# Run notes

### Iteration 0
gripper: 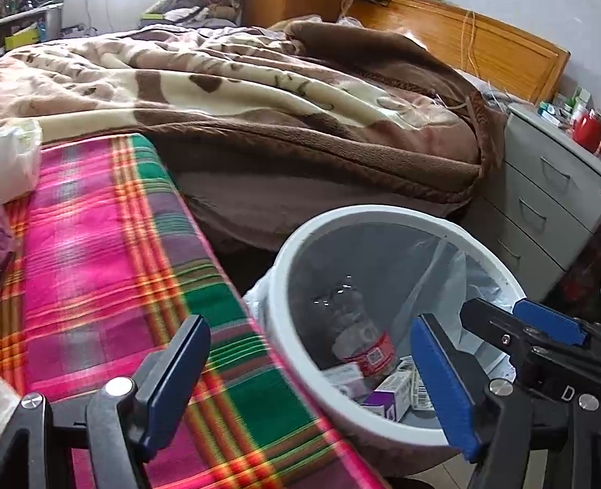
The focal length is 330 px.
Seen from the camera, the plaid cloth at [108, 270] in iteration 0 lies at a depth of 0.22 meters.
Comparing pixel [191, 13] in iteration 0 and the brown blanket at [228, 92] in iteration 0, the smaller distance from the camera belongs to the brown blanket at [228, 92] in iteration 0.

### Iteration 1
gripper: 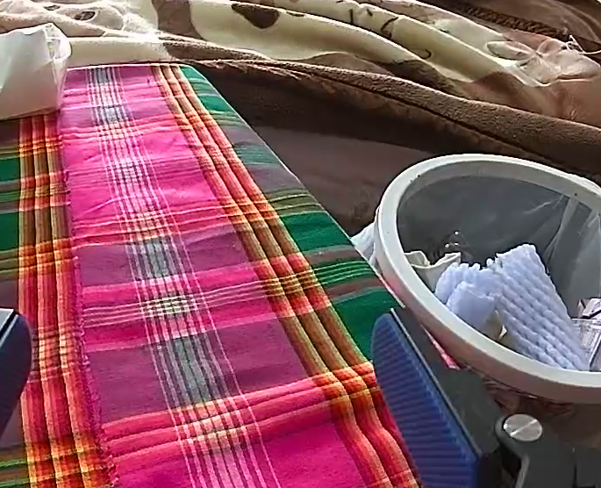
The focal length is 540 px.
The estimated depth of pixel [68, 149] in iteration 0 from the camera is 0.33 meters.
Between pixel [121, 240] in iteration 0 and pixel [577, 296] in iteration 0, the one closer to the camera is pixel [121, 240] in iteration 0.
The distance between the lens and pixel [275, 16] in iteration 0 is 1.71 meters.
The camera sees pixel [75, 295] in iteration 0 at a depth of 0.20 meters.
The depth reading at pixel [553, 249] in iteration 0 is 0.72 meters.
